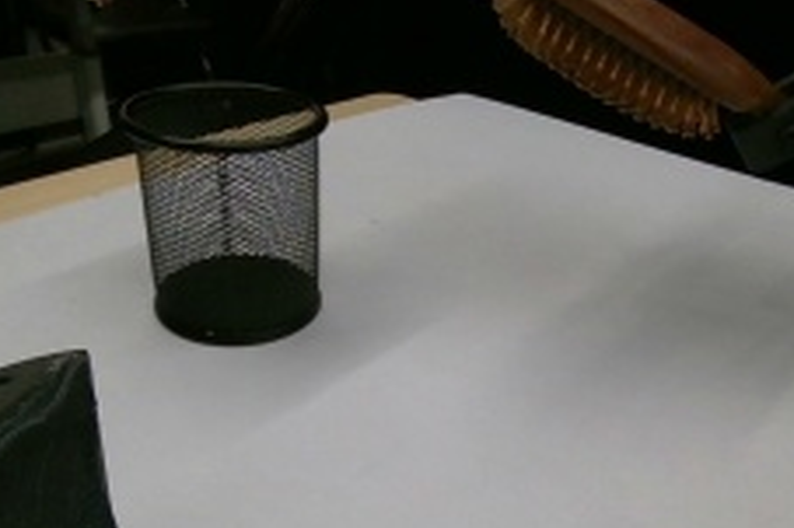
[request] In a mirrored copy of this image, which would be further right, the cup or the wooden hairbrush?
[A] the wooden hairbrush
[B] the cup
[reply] B
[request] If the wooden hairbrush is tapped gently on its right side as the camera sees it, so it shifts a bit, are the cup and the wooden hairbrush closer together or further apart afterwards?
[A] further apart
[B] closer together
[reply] B
